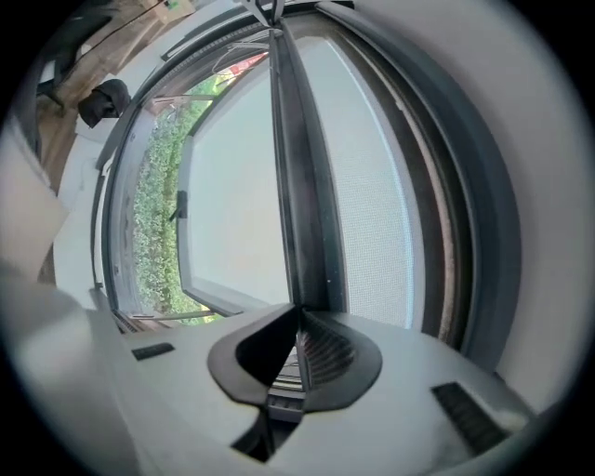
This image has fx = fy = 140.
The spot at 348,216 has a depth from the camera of 21.6 cm.
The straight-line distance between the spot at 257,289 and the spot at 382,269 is 26.4 cm.
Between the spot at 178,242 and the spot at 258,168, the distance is 51.0 cm.
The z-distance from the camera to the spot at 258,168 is 31.0 cm.
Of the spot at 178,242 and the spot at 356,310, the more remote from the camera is the spot at 178,242.
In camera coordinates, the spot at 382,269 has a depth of 19.0 cm.
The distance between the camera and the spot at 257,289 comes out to 30.9 cm.
